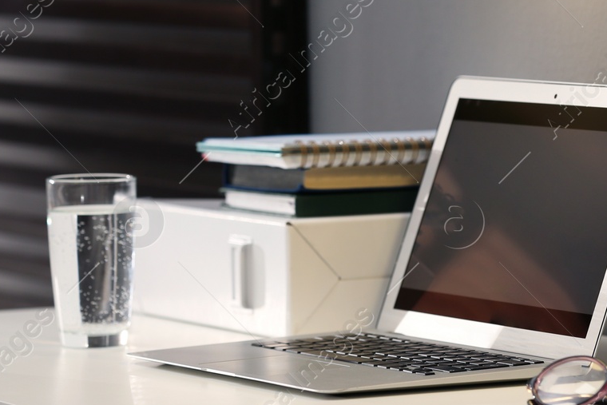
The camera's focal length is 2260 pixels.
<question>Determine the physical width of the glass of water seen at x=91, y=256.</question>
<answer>0.07 metres</answer>
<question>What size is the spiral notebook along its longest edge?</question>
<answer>0.19 metres</answer>
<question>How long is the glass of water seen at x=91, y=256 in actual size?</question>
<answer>0.14 metres</answer>
